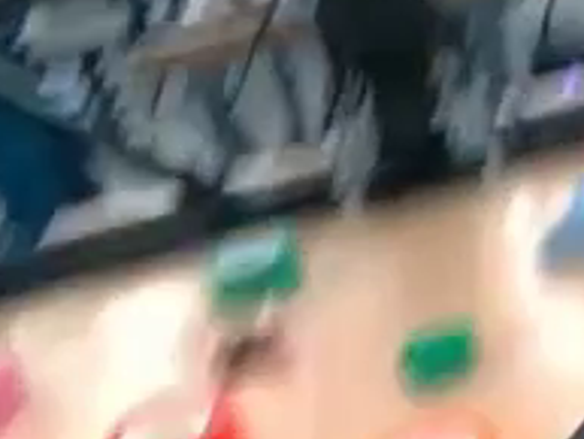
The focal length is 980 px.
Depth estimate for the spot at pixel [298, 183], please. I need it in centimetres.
Roughly 77.0 centimetres from the viewpoint.
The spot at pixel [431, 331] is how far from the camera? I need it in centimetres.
47.6 centimetres.
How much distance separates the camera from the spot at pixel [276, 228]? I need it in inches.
About 29.7 inches.
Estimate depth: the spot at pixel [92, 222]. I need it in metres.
It's 0.842 metres away.
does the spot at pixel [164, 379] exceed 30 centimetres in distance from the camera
Yep.
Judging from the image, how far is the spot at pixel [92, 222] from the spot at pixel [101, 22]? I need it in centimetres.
Approximately 152.4 centimetres.
